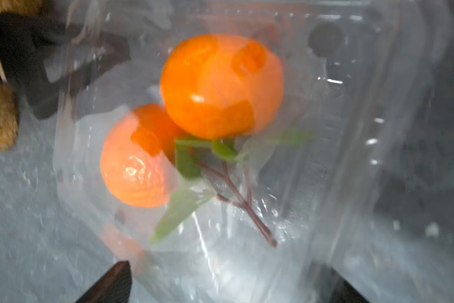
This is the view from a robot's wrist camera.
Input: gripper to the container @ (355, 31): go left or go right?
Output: right
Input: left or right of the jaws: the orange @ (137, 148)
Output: left
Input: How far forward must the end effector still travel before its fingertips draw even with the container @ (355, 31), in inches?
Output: 3.6in
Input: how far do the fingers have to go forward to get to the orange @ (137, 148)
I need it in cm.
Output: 5.8cm
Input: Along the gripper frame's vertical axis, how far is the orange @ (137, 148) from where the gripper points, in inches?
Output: up by 1.1in
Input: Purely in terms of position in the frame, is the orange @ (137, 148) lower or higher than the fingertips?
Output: higher
